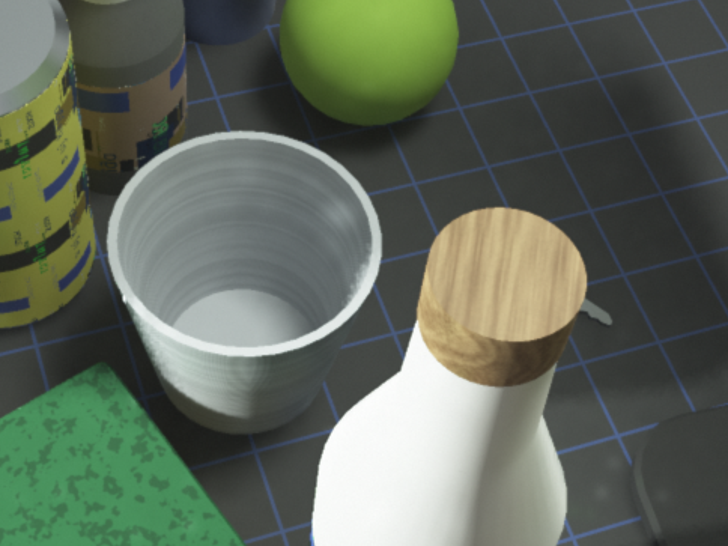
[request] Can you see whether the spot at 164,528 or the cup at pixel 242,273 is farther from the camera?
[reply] cup at pixel 242,273
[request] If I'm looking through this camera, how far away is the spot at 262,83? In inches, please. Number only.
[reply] 23.5
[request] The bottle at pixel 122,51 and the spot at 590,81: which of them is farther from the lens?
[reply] spot at 590,81
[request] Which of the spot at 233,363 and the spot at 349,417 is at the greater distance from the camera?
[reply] spot at 233,363
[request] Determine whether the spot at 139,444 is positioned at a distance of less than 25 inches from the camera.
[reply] yes
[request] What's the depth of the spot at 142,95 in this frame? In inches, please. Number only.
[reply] 20.3
